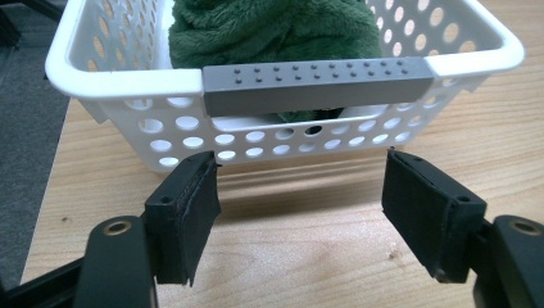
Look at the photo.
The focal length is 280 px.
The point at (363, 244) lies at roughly 13.9 cm from the camera.
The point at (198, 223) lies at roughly 8.0 cm from the camera.
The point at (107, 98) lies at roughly 8.4 cm from the camera.
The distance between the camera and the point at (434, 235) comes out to 7.4 cm.
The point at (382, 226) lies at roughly 14.4 cm from the camera.
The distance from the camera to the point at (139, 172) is 15.2 cm.
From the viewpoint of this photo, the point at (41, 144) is 83.4 cm away.
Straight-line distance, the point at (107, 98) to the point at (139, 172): 7.6 cm.
